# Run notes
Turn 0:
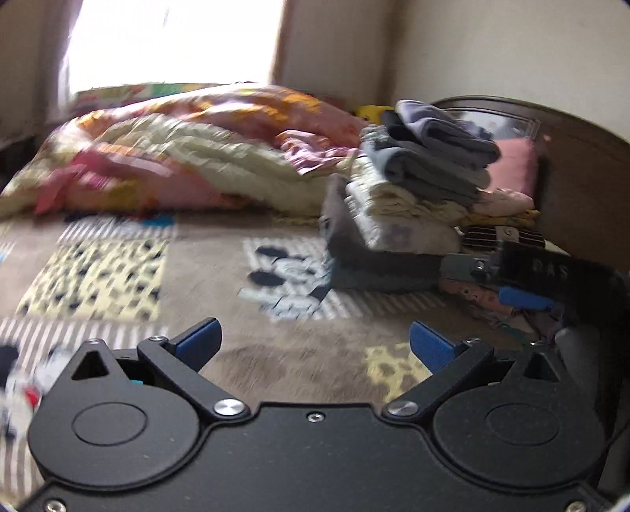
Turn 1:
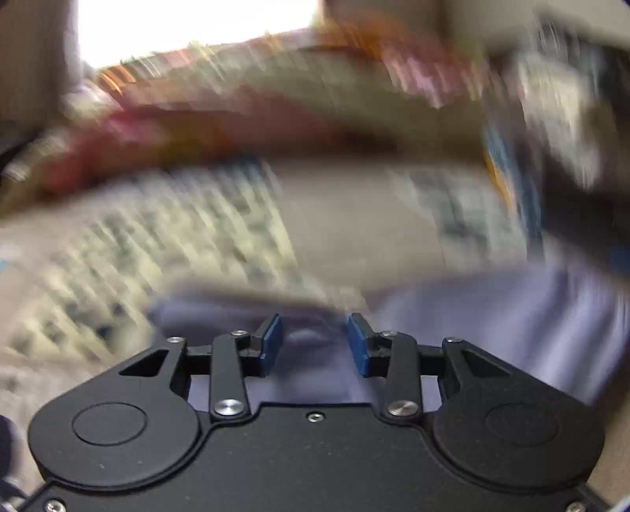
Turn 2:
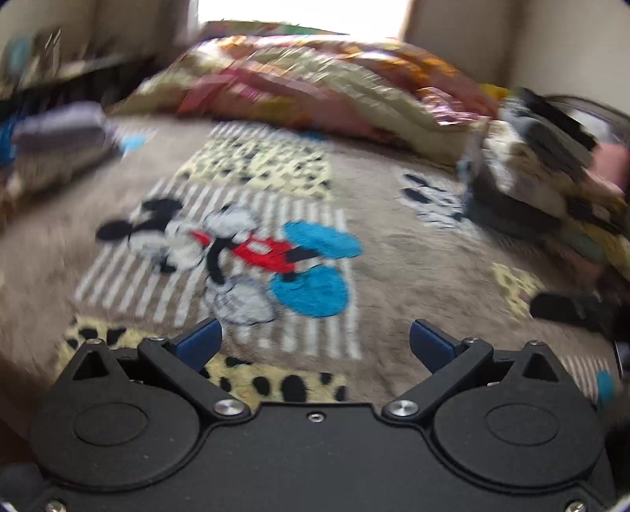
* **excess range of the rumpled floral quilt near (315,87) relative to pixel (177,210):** 37.7 centimetres
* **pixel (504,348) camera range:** 30.8 centimetres
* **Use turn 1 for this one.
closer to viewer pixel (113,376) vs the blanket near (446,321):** Pixel (113,376)
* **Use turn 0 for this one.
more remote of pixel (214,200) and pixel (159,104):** Pixel (159,104)
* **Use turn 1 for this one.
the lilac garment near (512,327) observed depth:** 18.9 centimetres
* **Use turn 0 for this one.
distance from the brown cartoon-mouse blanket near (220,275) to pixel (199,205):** 29.8 centimetres
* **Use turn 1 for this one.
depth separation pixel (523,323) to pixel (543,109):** 8.5 centimetres
